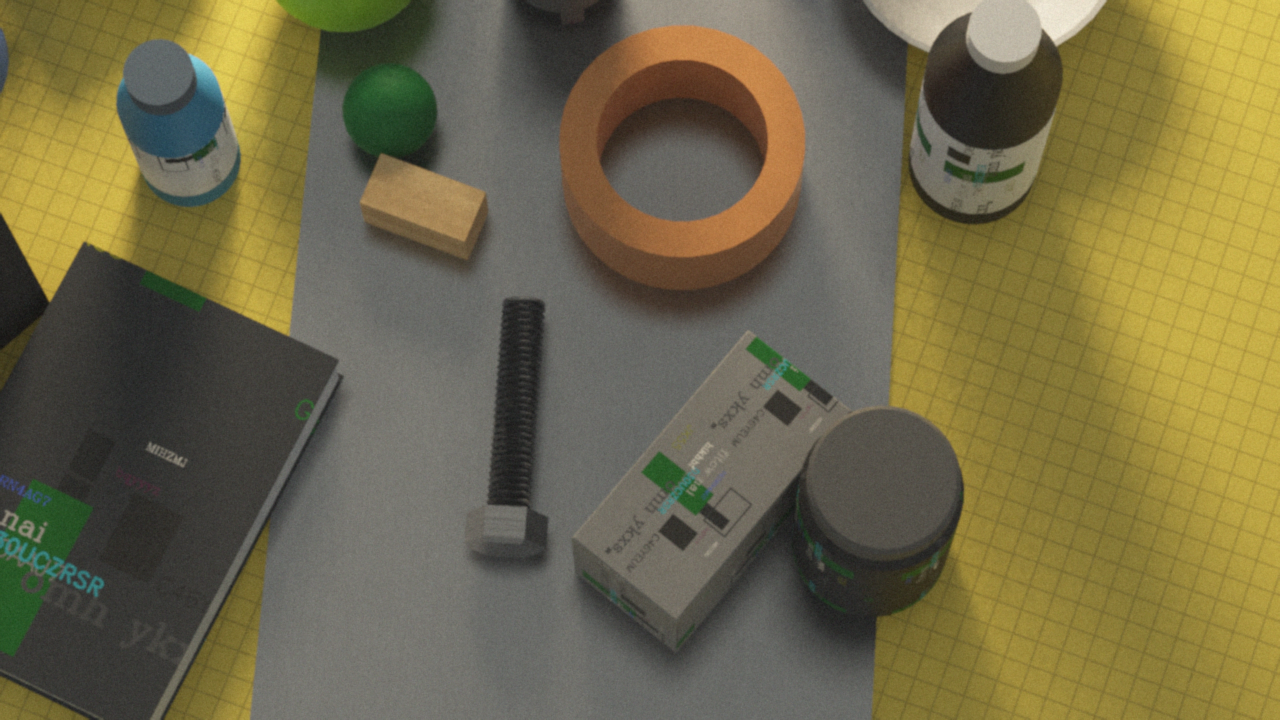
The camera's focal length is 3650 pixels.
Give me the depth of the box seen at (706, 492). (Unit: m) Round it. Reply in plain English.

The scene depth at the box seen at (706, 492) is 1.5m.

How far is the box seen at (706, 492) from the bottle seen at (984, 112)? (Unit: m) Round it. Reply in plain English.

The box seen at (706, 492) and the bottle seen at (984, 112) sit about 0.2m from each other.

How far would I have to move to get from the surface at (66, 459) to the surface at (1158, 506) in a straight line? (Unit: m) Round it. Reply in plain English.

A string stretched from the surface at (66, 459) to the surface at (1158, 506) would measure 0.5m.

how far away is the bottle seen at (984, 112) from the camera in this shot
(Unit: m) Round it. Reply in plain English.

The distance from the camera to the bottle seen at (984, 112) is 1.5m.

